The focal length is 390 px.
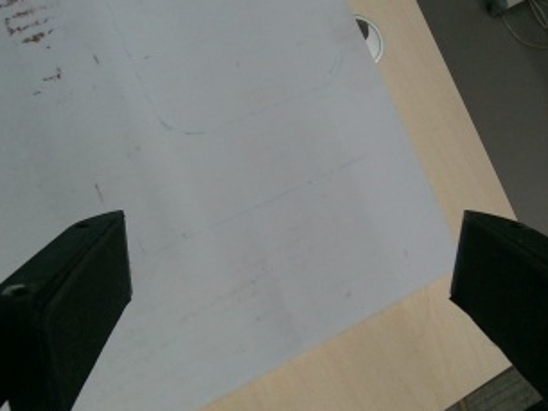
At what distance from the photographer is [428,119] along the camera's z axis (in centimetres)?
39.0

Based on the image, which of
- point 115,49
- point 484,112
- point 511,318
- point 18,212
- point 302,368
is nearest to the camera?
point 511,318

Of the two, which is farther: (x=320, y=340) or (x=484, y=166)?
(x=484, y=166)

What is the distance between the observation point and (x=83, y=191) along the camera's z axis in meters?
0.287

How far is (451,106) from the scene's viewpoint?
39.9cm

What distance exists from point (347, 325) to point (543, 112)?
50.25 inches

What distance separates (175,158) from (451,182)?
0.264 m

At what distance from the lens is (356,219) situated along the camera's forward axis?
1.109 feet

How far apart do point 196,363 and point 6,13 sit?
1.001 ft

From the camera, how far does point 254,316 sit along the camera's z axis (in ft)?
1.010

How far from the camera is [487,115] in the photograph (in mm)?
1211

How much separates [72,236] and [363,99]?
12.38 inches

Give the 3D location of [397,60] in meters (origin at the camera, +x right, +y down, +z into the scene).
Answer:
(0.121, -0.143, 0.390)

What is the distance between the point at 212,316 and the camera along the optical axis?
30.0 cm

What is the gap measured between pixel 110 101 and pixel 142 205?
8.6 centimetres

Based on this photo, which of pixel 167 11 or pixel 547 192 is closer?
pixel 167 11

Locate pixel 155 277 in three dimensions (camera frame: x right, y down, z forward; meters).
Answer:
(-0.090, 0.055, 0.293)

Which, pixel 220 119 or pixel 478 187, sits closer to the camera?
pixel 220 119

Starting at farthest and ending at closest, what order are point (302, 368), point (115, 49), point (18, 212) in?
1. point (302, 368)
2. point (115, 49)
3. point (18, 212)

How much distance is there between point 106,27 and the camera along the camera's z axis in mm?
305

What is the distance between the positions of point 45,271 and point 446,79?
42.1 cm

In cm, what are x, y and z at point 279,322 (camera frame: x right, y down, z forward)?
(0.4, 9.3, 31.2)

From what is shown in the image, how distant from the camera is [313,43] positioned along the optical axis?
347 mm
